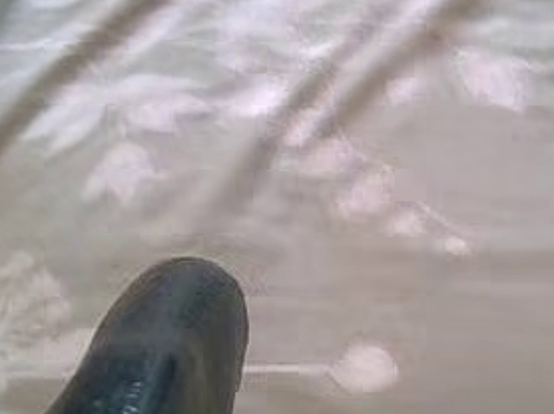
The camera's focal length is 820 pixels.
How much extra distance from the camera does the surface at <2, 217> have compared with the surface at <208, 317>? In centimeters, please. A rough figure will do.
26
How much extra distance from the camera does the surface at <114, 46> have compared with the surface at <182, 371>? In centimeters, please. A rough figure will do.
31
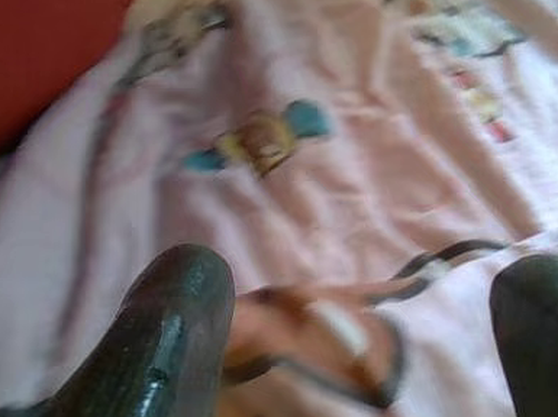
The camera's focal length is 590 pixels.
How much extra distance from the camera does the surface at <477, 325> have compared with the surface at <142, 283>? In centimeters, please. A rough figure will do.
26
